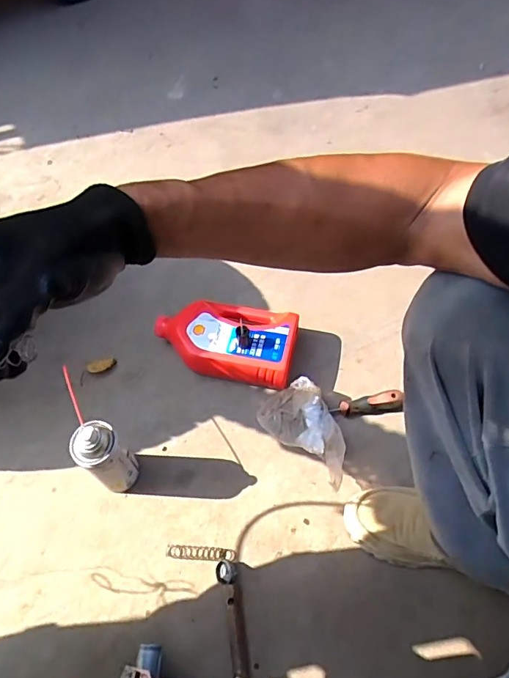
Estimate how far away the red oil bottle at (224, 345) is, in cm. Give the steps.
Opposite edges: (154, 329), (294, 353)
Physical size ≈ 25.9 cm
Size in the image = √((294 − 154)² + (353 − 329)²) = 142 px
Focal length ≈ 450 px
Distance = focal length × physical size ÷ size in the image = 450 × 25.9 ÷ 142 = 82.1 cm
